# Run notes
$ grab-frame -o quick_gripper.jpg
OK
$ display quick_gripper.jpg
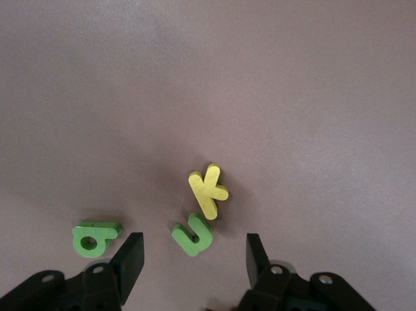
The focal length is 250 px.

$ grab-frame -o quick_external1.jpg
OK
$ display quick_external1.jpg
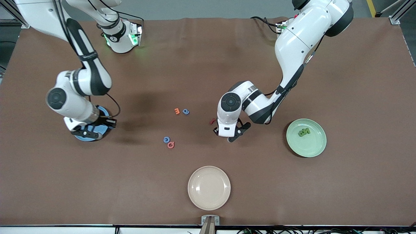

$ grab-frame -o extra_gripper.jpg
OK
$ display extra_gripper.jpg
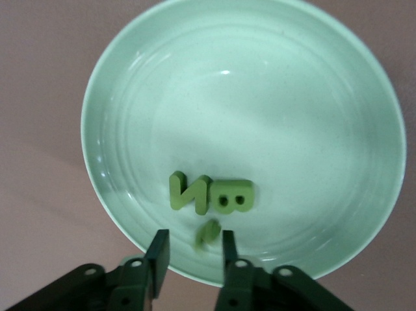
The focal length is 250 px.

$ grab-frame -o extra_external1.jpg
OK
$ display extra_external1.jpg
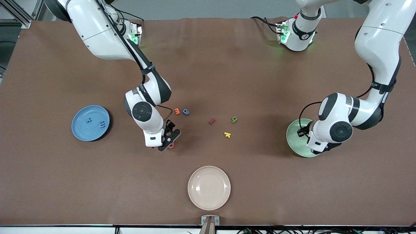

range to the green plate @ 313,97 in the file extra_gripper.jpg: 14.8cm.
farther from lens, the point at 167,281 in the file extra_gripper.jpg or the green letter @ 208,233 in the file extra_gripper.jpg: The point at 167,281 in the file extra_gripper.jpg.
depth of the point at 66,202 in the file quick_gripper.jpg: 17.8cm.
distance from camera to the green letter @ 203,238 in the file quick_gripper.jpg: 17.1cm.
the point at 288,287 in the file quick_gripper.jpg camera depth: 10.3cm.
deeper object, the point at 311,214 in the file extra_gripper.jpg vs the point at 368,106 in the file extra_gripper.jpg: The point at 311,214 in the file extra_gripper.jpg.
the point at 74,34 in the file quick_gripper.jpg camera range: 15.6cm.
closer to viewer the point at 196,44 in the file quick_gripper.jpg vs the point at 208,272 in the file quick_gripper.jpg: The point at 196,44 in the file quick_gripper.jpg.
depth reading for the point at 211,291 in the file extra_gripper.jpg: 24.1cm.
